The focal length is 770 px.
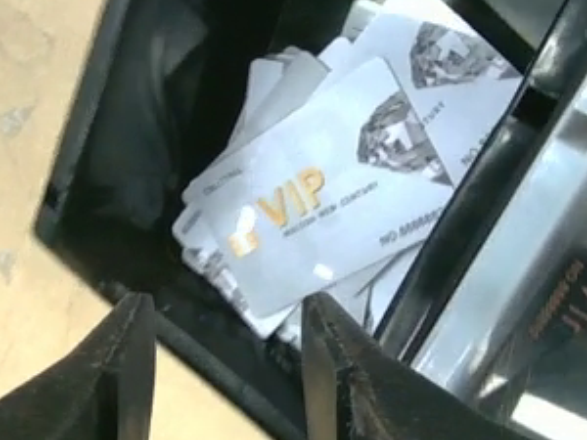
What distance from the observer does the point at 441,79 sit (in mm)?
221

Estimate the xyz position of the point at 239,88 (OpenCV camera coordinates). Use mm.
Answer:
(-19, -45, 267)

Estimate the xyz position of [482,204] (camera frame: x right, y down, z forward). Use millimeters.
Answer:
(39, -3, 166)

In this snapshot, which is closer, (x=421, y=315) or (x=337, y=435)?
(x=337, y=435)

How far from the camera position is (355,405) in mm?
93

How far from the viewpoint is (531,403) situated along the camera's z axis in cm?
22.1

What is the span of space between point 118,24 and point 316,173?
77 millimetres

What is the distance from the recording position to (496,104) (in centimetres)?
21.4

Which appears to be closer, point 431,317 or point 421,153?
point 431,317

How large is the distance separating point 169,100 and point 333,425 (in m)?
0.15

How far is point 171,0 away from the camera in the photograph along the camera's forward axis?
21.5cm

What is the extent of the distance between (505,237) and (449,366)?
0.03 meters

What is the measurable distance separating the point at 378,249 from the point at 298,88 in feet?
0.18

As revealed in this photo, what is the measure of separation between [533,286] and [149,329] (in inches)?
3.62

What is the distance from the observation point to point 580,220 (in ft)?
0.62

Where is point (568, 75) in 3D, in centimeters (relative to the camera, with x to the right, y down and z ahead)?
(5.3, -2.8, 15.3)

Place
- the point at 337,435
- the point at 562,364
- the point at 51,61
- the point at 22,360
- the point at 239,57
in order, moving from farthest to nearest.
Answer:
the point at 22,360
the point at 51,61
the point at 239,57
the point at 562,364
the point at 337,435

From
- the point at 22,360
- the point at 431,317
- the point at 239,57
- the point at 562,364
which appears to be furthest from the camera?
the point at 22,360

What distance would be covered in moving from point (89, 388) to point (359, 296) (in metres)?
0.16

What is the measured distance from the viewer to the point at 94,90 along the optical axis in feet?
0.70

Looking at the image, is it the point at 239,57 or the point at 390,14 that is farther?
the point at 239,57

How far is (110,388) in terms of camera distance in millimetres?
101

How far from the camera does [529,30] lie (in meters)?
0.23
